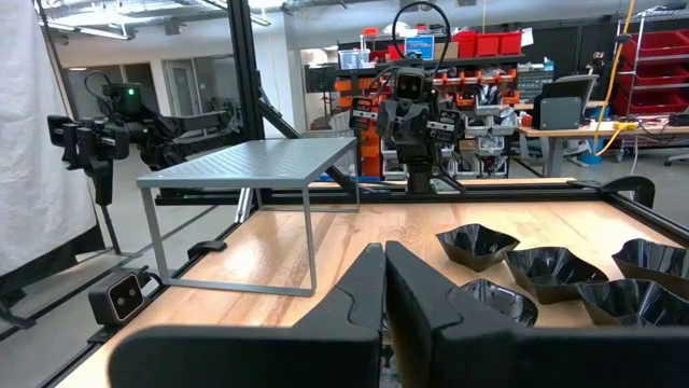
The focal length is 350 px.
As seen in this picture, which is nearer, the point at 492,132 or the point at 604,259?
the point at 604,259

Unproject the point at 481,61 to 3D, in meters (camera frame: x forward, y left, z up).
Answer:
(2.060, -0.811, 0.796)

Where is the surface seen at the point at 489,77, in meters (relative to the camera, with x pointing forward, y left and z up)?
(2.084, -0.866, 0.714)

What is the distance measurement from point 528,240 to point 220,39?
4.747 meters

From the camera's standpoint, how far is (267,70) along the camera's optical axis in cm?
455.9

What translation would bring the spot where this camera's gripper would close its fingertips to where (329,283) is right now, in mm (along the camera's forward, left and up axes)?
(349, 31, -98)

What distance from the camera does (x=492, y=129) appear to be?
6.947 feet

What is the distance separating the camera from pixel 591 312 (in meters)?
0.353

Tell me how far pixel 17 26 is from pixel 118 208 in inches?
71.02

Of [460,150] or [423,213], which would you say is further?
[460,150]

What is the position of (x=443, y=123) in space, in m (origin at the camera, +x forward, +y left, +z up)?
(0.563, -0.158, 0.117)

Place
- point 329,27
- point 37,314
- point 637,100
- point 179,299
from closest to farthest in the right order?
point 179,299 < point 37,314 < point 637,100 < point 329,27

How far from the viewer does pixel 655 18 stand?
364.4 cm

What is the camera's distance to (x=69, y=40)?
4.293m

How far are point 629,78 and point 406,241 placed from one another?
4.292 m

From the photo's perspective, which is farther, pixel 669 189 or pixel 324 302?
pixel 669 189

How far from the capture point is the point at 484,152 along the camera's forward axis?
2195 mm

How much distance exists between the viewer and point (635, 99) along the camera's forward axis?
141.44 inches

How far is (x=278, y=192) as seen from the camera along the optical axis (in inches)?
31.84

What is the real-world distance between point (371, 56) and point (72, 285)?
2685mm

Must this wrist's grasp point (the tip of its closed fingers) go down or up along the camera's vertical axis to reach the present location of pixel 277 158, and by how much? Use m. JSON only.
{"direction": "up", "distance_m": 0.072}

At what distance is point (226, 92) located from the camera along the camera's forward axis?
4.530 metres

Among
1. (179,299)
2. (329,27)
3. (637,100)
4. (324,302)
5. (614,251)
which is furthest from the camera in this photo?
(329,27)

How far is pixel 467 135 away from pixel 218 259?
1999 mm

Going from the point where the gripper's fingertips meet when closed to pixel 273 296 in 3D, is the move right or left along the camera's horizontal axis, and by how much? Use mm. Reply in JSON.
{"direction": "left", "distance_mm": 101}

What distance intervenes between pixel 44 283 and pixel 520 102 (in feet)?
11.128

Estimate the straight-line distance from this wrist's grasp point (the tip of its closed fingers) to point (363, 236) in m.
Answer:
0.498
